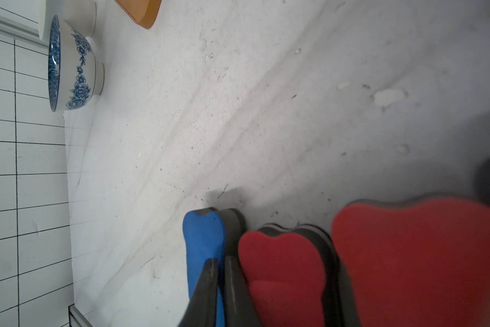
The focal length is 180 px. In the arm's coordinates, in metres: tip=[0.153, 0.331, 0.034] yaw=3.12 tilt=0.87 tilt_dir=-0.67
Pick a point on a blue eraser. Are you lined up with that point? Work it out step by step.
Blue eraser: at (205, 234)
Spot straight below the gripper: (244, 254)
Error right in the image: about -0.006 m
Error up in the image: about 0.016 m
Image right, in the arm's axes = (cos(yaw), sin(yaw)) = (cos(3.12), sin(3.12)) = (-1.000, 0.022)
Image up, in the arm's axes = (-sin(yaw), cos(yaw)) = (-0.022, -1.000)
Move = error right * image right + error up * image up = -0.006 * (-1.000, 0.022) + 0.016 * (-0.022, -1.000) = (0.006, -0.016) m
New position = tip + move = (0.153, 0.331) + (0.006, -0.016) = (0.159, 0.315) m
Length of the move = sqrt(0.006^2 + (-0.016)^2) = 0.017 m
Lined up (within 0.02 m)? 0.017 < 0.02, so yes
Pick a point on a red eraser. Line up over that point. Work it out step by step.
Red eraser: at (283, 263)
Spot straight below the gripper: (244, 254)
Error right in the image: about 0.034 m
Error up in the image: about 0.014 m (measured parallel to the ground, though from here the point appears below the landing spot)
Image right, in the arm's axes = (cos(yaw), sin(yaw)) = (cos(3.12), sin(3.12)) = (-1.000, 0.022)
Image up, in the arm's axes = (-sin(yaw), cos(yaw)) = (-0.022, -1.000)
Move = error right * image right + error up * image up = 0.034 * (-1.000, 0.022) + 0.014 * (-0.022, -1.000) = (-0.034, -0.013) m
New position = tip + move = (0.153, 0.331) + (-0.034, -0.013) = (0.119, 0.318) m
Length of the move = sqrt((-0.034)^2 + (-0.013)^2) = 0.036 m
Lined up before moving (within 0.02 m)? 0.036 >= 0.02, so no
